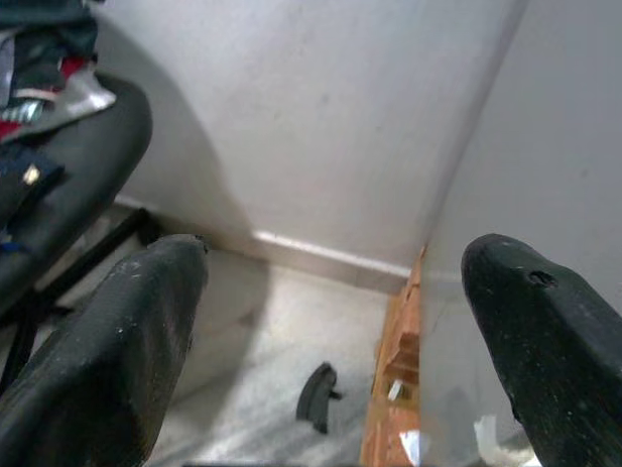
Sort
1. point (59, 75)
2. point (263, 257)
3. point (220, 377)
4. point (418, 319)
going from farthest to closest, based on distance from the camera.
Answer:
1. point (263, 257)
2. point (220, 377)
3. point (418, 319)
4. point (59, 75)

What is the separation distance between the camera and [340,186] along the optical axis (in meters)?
0.744

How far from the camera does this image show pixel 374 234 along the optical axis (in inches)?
31.67

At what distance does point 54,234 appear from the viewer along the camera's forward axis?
1.455 ft

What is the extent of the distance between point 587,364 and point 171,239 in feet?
0.269

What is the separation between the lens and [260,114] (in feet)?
2.232

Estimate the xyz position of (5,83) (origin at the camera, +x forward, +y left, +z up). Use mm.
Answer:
(448, 334, 164)

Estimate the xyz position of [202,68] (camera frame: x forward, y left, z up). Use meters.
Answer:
(0.645, 0.171, 0.260)

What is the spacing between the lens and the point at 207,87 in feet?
2.188

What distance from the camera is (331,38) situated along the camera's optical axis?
56.3 cm

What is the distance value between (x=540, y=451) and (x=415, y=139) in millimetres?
606

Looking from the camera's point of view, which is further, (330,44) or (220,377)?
(220,377)

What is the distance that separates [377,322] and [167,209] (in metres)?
0.520

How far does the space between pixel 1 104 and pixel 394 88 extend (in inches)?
19.08

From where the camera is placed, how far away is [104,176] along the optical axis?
49.9 cm

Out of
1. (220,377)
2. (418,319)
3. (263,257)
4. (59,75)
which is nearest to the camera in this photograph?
(59,75)

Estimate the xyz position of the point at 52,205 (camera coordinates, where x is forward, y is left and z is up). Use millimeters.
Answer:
(445, 280, 31)

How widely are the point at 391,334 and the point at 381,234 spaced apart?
196mm

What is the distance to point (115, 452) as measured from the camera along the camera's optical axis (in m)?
0.064

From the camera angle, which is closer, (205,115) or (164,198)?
(205,115)

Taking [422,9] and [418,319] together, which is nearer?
[422,9]

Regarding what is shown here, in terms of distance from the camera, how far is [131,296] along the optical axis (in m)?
0.067

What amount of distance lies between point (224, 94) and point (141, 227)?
411 mm
